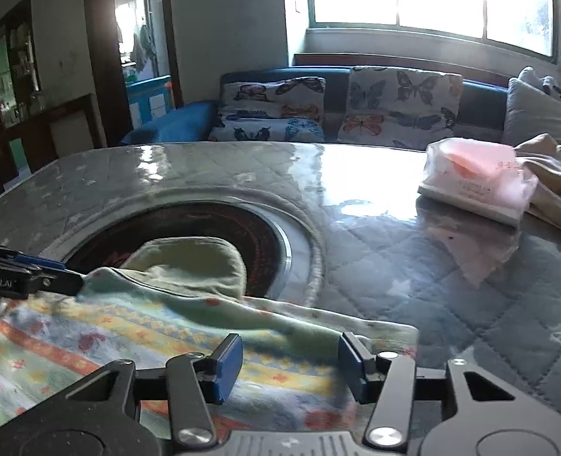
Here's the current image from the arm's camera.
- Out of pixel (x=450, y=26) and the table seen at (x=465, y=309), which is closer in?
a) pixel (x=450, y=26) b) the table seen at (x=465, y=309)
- b) the table seen at (x=465, y=309)
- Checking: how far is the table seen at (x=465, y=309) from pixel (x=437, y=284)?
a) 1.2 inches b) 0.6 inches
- a) 1.2 inches
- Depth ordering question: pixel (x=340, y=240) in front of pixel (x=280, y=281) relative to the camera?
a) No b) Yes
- a) No
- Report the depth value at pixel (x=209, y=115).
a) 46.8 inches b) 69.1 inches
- b) 69.1 inches
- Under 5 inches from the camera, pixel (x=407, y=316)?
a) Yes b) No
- b) No
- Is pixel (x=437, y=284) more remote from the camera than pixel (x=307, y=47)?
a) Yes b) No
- b) No
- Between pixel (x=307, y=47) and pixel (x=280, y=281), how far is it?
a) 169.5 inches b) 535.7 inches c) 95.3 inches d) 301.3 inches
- c) 95.3 inches
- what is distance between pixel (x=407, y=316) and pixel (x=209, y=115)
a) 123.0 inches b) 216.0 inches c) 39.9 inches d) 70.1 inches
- d) 70.1 inches
